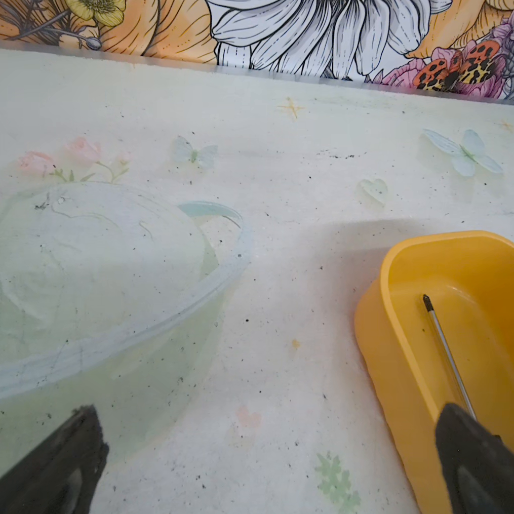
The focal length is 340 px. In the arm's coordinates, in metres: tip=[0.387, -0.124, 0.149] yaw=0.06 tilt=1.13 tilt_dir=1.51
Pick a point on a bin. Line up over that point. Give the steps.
Bin: pixel (506, 345)
Going straight down, the gripper lands at: (208, 473)
Offset right in the image: about 0.255 m
Offset up in the image: about 0.092 m
Image right, in the arm's axes = (cos(yaw), sin(yaw)) = (cos(0.06), sin(0.06)) = (0.998, 0.060)
Image up, in the arm's axes = (-sin(yaw), cos(yaw)) = (-0.060, 0.998)
Move = offset right * image right + offset up * image up = 0.255 * (0.998, 0.060) + 0.092 * (-0.060, 0.998) = (0.249, 0.107) m
Goal = tip + move = (0.387, -0.124) + (0.249, 0.107) = (0.636, -0.017) m
Distance to move = sqrt(0.249^2 + 0.107^2) = 0.271 m
Lined up before moving (within 0.02 m)? 0.271 >= 0.02, so no
